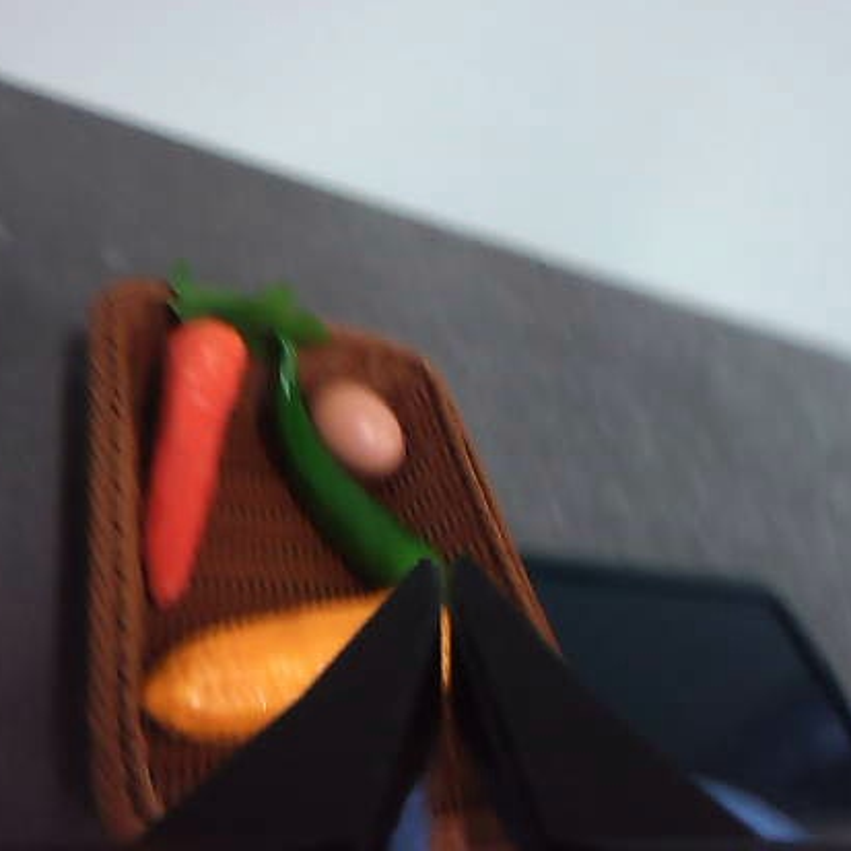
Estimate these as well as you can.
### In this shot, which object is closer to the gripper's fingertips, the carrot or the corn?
corn

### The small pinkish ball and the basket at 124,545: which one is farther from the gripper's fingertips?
small pinkish ball

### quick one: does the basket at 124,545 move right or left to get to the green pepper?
right

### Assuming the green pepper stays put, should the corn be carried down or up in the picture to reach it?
up

